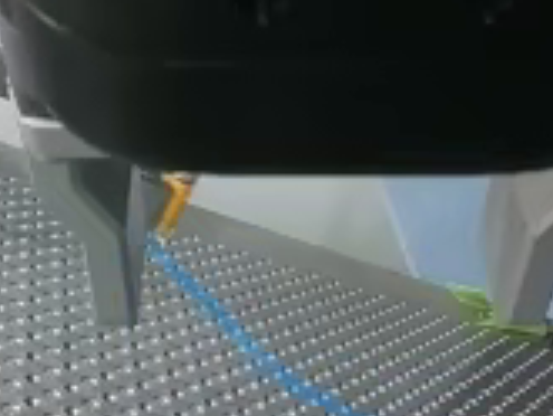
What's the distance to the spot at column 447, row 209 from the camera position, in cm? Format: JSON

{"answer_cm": 105.6}

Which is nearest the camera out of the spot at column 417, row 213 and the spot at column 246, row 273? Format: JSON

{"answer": "spot at column 246, row 273"}

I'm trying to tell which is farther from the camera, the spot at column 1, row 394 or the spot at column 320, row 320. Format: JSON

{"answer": "spot at column 320, row 320"}

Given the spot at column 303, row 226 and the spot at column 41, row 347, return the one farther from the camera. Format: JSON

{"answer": "spot at column 303, row 226"}

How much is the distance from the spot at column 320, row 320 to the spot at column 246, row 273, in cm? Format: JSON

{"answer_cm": 6.4}

